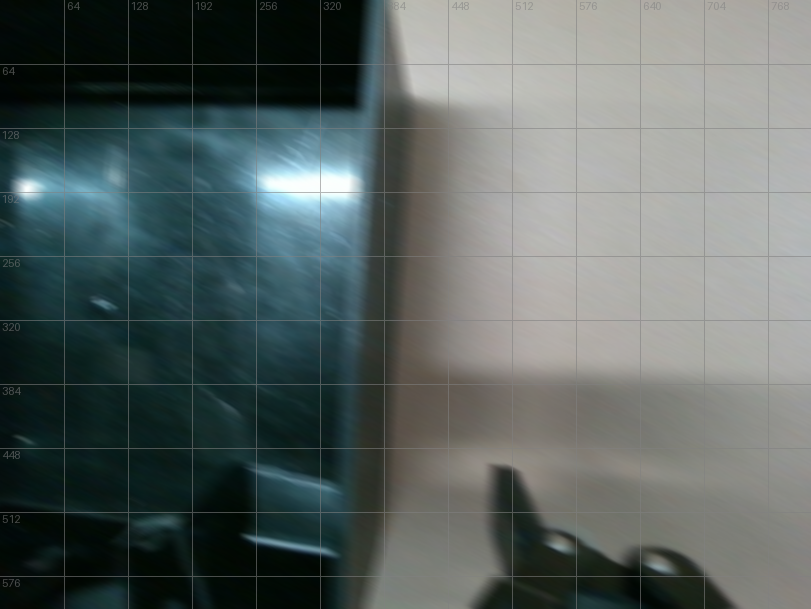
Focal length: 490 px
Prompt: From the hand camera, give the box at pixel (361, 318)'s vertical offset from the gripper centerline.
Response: 60 mm up

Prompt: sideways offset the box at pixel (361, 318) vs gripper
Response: 2 mm left

